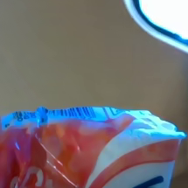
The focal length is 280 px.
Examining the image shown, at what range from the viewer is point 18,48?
226 millimetres

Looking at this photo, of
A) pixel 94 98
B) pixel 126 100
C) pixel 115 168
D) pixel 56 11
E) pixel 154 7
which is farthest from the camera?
pixel 126 100

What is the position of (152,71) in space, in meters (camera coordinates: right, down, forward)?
(0.067, -0.027, 0.352)

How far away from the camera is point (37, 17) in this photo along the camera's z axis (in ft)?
0.694

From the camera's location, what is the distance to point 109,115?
0.076m

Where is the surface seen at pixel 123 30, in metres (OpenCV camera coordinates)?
(0.026, -0.059, 0.271)

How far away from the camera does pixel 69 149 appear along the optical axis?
0.069m

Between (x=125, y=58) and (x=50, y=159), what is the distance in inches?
9.71

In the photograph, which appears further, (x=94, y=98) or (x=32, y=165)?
(x=94, y=98)

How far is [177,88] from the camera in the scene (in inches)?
16.60

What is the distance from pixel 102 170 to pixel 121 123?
0.012 m

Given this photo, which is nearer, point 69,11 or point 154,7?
point 154,7

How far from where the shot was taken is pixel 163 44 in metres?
0.321

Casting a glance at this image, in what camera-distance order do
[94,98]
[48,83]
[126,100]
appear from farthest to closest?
[126,100] → [94,98] → [48,83]

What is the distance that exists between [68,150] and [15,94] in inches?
8.29

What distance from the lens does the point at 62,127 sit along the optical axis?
2.78 inches

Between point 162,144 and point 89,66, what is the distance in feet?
0.739

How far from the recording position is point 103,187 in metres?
0.068

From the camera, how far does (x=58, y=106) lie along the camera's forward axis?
318 mm

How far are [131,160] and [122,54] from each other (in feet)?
0.789

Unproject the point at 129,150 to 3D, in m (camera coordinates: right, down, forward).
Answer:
(0.008, 0.013, 0.067)

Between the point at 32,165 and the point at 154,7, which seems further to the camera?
the point at 154,7

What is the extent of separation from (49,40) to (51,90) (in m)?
0.068
